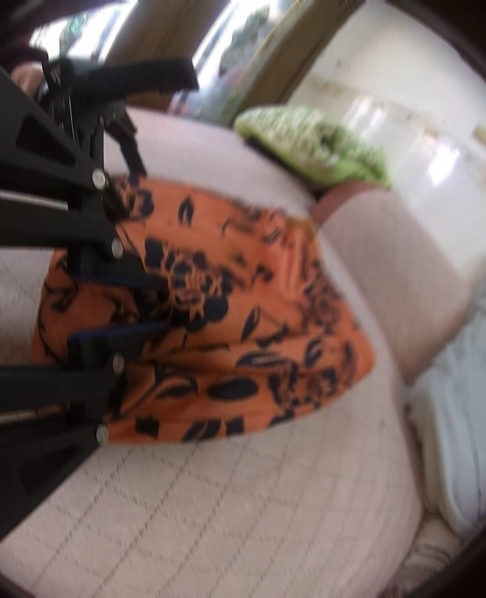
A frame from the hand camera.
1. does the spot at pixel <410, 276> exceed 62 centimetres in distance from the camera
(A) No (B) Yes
(A)
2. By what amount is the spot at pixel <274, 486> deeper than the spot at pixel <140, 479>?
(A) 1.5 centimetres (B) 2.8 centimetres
(B)
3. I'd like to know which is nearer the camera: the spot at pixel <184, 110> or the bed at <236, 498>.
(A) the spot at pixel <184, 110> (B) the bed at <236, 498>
(B)
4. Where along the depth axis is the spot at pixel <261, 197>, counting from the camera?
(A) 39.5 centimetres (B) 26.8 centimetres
(A)
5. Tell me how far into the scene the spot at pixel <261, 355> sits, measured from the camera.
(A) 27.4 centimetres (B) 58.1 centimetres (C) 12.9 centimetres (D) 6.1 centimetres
(C)
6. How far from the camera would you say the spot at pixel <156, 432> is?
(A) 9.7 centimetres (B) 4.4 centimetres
(A)
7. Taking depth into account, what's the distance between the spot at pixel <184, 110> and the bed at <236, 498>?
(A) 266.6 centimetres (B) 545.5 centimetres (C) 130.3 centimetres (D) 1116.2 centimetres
(C)
